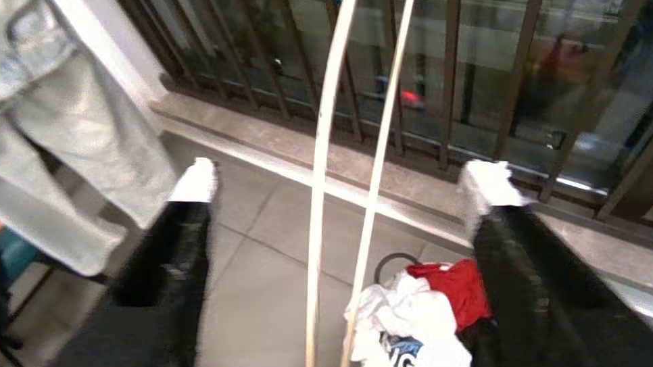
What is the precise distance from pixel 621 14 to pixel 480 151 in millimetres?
504

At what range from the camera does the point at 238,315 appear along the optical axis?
147.2cm

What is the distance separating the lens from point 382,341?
96.9cm

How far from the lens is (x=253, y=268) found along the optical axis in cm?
154.9

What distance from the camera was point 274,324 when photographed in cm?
143.2

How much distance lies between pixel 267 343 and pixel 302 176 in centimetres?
57.6

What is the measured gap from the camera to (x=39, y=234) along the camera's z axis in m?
0.97

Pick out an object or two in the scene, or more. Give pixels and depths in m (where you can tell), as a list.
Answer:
- hanger [321, 215]
- red cloth [460, 286]: 1.000 m
- garment [405, 351]: 0.946 m

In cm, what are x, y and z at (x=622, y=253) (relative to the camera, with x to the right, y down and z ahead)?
(70.1, 16.7, 106.3)

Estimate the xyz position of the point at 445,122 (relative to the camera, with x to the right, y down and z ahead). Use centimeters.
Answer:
(28.1, -14.4, 106.1)

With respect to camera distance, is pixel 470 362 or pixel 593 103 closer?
pixel 593 103

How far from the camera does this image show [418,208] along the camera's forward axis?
1272 millimetres

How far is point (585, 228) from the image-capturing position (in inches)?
43.57

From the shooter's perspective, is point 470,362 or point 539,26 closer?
point 539,26

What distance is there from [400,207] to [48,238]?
38.22 inches

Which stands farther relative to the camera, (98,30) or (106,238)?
(98,30)

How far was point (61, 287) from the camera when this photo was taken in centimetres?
164.0

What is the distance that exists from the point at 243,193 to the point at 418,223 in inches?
27.39
